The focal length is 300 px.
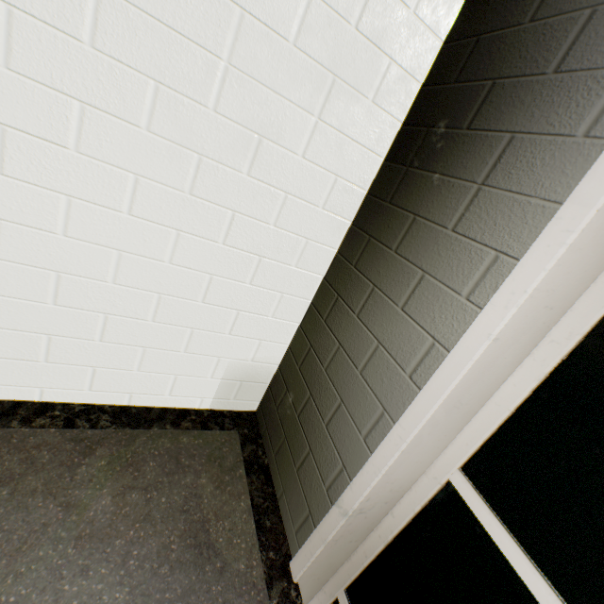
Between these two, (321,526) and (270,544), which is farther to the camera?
(270,544)

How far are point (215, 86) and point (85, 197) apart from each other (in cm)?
66

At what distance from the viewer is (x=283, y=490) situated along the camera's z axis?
5.28ft

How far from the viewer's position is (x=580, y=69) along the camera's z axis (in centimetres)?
82

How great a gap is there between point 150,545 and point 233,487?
1.43 ft

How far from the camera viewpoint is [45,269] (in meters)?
1.26

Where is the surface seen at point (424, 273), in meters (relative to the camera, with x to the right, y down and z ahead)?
(0.46, -0.11, 1.13)

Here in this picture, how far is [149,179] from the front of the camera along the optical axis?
121cm

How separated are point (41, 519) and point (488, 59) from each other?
2398 millimetres

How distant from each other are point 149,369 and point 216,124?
1.28 metres

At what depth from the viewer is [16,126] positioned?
1014 millimetres

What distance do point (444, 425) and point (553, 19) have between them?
1.30m

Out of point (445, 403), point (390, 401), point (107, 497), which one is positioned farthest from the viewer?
point (107, 497)

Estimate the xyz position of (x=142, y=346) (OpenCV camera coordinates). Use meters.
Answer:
(-0.84, 0.23, 1.58)

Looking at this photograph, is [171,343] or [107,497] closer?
[107,497]

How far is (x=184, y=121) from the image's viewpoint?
1154 mm

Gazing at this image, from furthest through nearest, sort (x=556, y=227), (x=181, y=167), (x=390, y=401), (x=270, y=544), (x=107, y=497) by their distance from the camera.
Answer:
(x=270, y=544) > (x=107, y=497) > (x=181, y=167) > (x=390, y=401) > (x=556, y=227)

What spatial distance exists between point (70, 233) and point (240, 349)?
987 millimetres

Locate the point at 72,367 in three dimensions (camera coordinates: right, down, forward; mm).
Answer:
(-1153, 329, 1515)

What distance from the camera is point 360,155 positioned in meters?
1.44

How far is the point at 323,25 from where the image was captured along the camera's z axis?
3.75ft

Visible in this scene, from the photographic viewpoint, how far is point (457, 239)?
1037 millimetres

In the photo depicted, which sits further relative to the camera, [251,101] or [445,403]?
[251,101]
